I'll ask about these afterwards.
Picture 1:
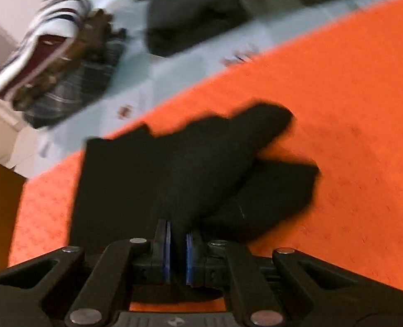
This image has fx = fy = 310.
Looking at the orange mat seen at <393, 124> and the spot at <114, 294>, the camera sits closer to the spot at <114, 294>.
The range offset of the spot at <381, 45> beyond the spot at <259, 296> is 9.6 in.
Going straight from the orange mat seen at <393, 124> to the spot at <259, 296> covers 10.8 in.
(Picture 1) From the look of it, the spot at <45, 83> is 19.4 in from the camera.
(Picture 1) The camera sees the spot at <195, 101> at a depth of 16.1 in.
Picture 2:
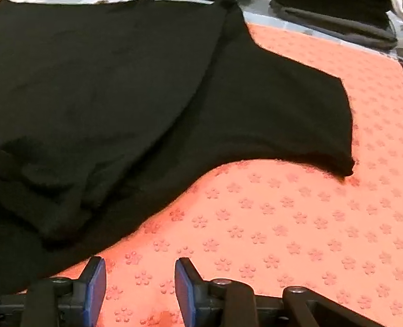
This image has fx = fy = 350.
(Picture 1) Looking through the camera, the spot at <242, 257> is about 3.5 in away.
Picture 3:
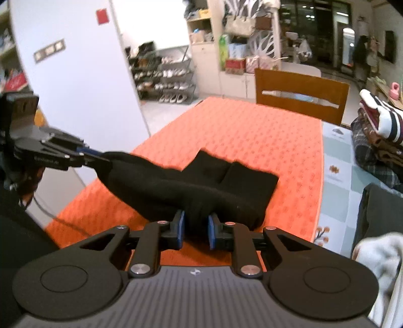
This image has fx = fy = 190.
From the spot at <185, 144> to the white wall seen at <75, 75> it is 50.3 in.
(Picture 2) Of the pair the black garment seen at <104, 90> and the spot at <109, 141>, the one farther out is the black garment seen at <104, 90>.
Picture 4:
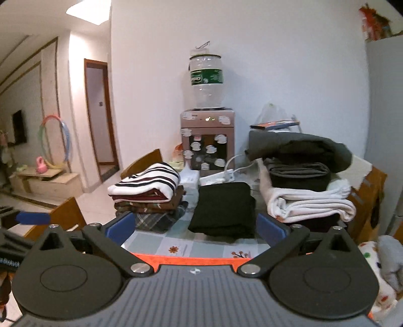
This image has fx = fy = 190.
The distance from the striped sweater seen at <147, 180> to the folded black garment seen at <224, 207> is 10.4 in.
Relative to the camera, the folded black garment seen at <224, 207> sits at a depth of 22.3 in.
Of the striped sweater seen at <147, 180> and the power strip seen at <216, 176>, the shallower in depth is the striped sweater.
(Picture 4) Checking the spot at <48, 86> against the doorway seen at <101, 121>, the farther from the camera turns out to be the doorway seen at <101, 121>.
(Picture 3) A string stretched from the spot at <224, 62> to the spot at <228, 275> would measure 106.0 in.
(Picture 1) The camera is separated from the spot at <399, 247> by 8.3 in.
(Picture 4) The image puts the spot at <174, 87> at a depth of 42.4 in.
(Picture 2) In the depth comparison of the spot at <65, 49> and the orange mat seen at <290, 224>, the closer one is the orange mat seen at <290, 224>.
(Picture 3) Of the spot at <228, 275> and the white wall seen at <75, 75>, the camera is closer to the spot at <228, 275>.
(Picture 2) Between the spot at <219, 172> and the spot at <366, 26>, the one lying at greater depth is the spot at <366, 26>.
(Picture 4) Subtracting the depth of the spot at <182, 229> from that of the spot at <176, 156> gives 18.2 in.
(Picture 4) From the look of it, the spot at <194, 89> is 36.8 in from the camera.
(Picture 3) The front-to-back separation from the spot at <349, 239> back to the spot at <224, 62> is 78.3 in.
